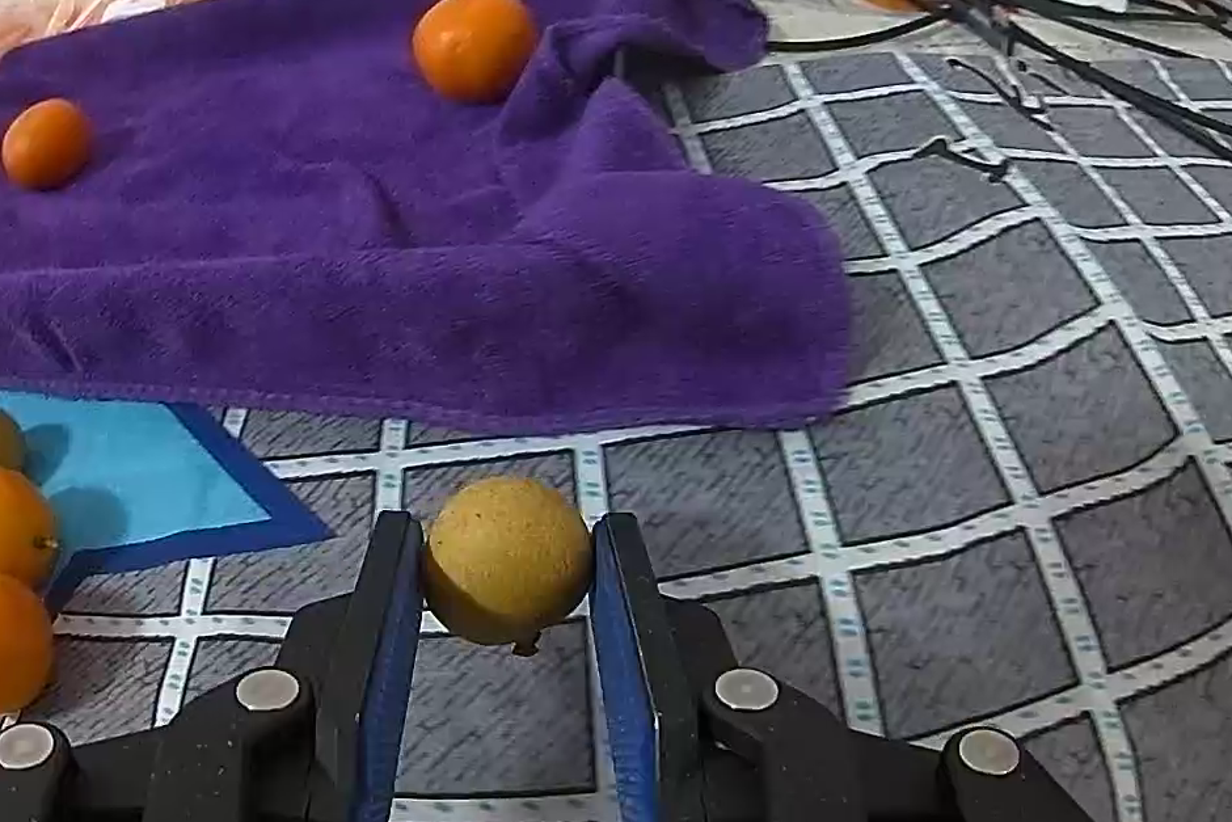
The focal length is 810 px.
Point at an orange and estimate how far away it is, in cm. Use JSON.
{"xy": [472, 45], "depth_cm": 25.4}
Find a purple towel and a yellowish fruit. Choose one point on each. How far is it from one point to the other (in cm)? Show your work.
Purple towel: at (282, 223), depth ≈ 23.6 cm
Yellowish fruit: at (507, 548), depth ≈ 10.6 cm
Offset across the image ≈ 9.1 cm
Depth offset = 23.6 - 10.6 = 13.0 cm
Straight-line distance = √(offset across the image² + depth offset²) = √(9.1² + 13.0²) = 15.9 cm
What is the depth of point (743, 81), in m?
0.258
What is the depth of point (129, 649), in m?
0.147
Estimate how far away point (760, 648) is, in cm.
12.6
